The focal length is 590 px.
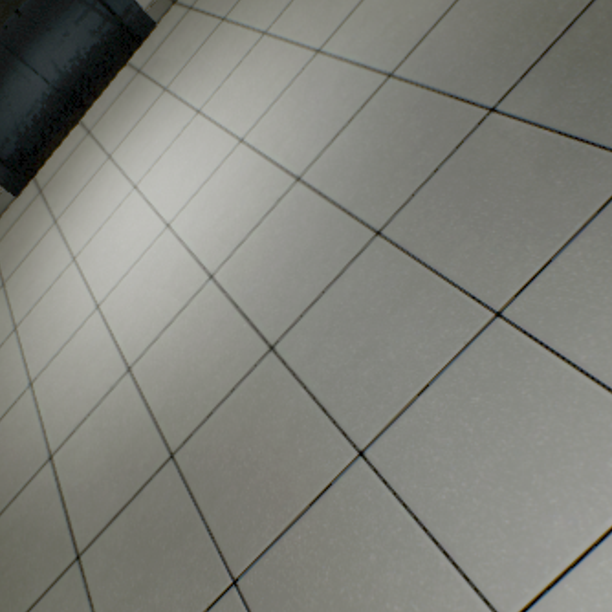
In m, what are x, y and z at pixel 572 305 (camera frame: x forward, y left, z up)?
(1.47, -0.61, 0.00)

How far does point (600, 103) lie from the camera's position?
1694mm

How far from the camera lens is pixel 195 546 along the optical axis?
171cm

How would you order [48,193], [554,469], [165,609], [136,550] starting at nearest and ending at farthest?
[554,469] < [165,609] < [136,550] < [48,193]

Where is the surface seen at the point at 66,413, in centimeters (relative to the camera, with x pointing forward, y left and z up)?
(238, 102, -46)

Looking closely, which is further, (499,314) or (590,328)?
(499,314)

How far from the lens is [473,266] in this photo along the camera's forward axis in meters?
1.66

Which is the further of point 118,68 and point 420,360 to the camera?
point 118,68

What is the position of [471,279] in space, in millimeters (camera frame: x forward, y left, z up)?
(1646, -433, 70)

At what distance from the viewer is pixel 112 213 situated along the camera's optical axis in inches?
117

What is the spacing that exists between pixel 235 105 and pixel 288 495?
6.20ft

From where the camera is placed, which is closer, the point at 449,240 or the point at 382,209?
the point at 449,240

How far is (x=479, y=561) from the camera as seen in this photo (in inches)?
51.5

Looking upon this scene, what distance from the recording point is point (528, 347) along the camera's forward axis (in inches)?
58.1

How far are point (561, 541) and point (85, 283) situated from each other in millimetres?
2308

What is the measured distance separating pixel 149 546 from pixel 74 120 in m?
3.10

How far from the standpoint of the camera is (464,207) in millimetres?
1772

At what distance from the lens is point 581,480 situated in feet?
4.22

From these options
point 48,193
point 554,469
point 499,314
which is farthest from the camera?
point 48,193

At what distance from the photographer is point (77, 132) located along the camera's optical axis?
3765mm

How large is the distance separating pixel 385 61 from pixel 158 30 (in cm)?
214

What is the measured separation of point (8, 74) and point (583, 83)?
3.37 m

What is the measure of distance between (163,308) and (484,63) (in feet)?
4.74
